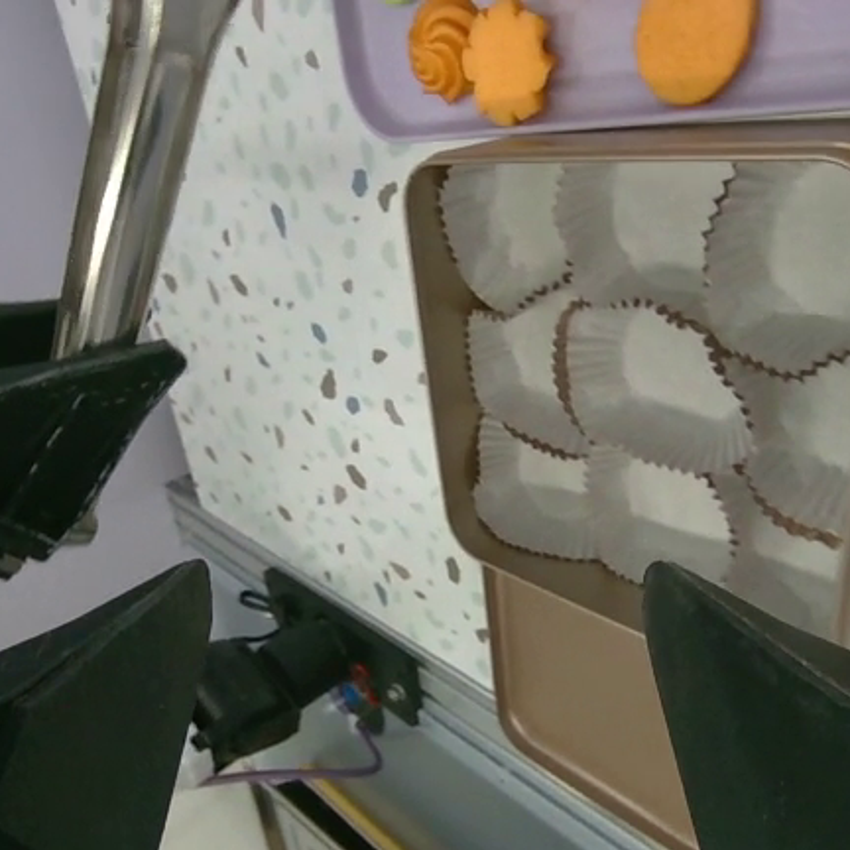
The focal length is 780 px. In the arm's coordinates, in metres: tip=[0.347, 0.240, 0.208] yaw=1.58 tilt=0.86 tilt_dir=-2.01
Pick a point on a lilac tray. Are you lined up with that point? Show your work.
Lilac tray: pixel (821, 58)
Going straight down, the gripper lands at: (801, 354)
Gap right in the picture ≈ -0.022 m (as if seen from straight overhead; perspective puts the point's pixel right of the landing spot)
Gap up in the picture ≈ 0.084 m
Picture right, in the arm's axes = (cos(yaw), sin(yaw)) = (cos(1.58), sin(1.58)) = (-0.009, 1.000)
Picture up, in the arm's axes = (-sin(yaw), cos(yaw)) = (-1.000, -0.009)
Move = gap right × picture right + gap up × picture up = -0.022 × (-0.009, 1.000) + 0.084 × (-1.000, -0.009) = (-0.084, -0.023) m
Goal = tip + move = (0.347, 0.240) + (-0.084, -0.023) = (0.263, 0.217) m
Distance to move = √((-0.084)² + (-0.023)²) = 0.087 m
Lined up (within 0.02 m)? 0.087 ≥ 0.02, so no
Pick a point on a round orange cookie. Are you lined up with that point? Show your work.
Round orange cookie: pixel (506, 60)
Going straight down, the gripper lands at: (801, 354)
Gap right in the picture ≈ -0.136 m
Gap up in the picture ≈ 0.080 m
Picture right, in the arm's axes = (cos(yaw), sin(yaw)) = (cos(1.58), sin(1.58)) = (-0.009, 1.000)
Picture up, in the arm's axes = (-sin(yaw), cos(yaw)) = (-1.000, -0.009)
Move = gap right × picture right + gap up × picture up = -0.136 × (-0.009, 1.000) + 0.080 × (-1.000, -0.009) = (-0.079, -0.137) m
Goal = tip + move = (0.347, 0.240) + (-0.079, -0.137) = (0.268, 0.103) m
Distance to move = √((-0.079)² + (-0.137)²) = 0.158 m
Lined up (within 0.02 m)? 0.158 ≥ 0.02, so no
